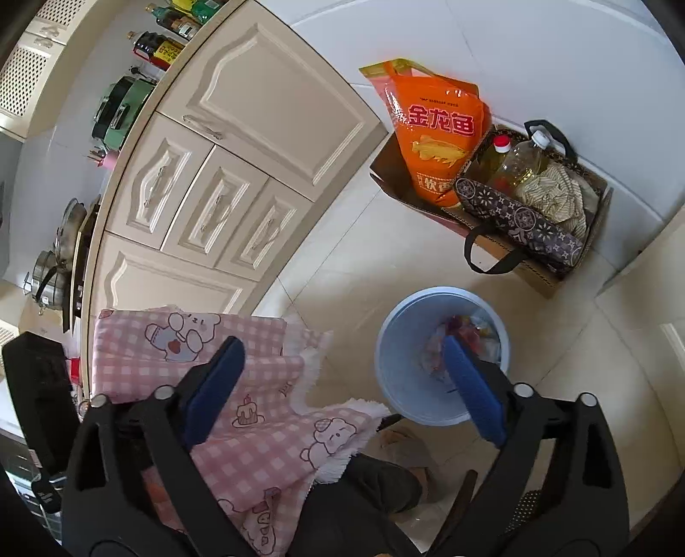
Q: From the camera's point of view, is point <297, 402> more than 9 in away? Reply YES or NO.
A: YES
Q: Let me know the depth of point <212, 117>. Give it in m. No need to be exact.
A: approximately 0.59 m
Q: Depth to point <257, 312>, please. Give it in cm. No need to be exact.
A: approximately 116 cm
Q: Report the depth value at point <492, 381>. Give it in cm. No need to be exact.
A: approximately 7 cm
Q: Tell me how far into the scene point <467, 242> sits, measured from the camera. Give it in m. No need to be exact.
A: approximately 0.39 m
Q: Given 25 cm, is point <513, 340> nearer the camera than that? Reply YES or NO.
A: NO
